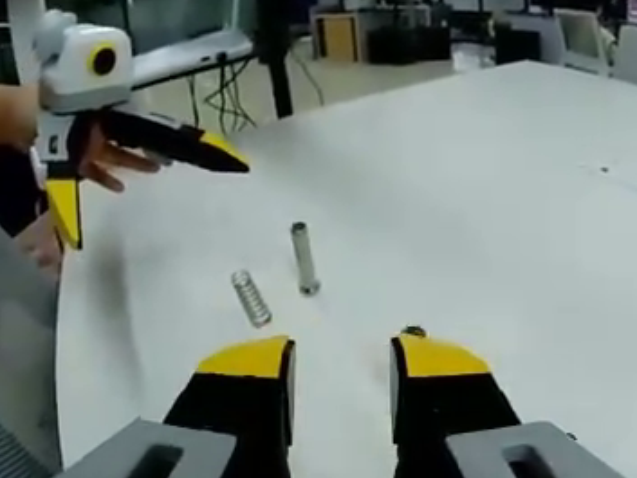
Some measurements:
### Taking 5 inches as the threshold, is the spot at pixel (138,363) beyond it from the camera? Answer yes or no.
yes

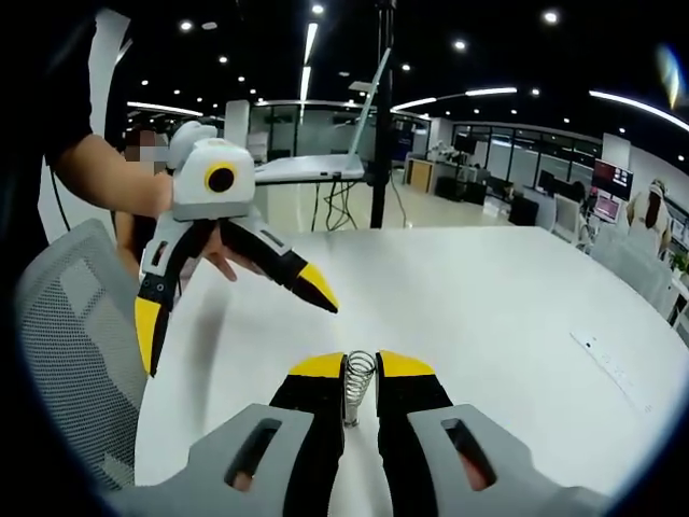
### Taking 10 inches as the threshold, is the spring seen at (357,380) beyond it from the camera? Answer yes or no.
no

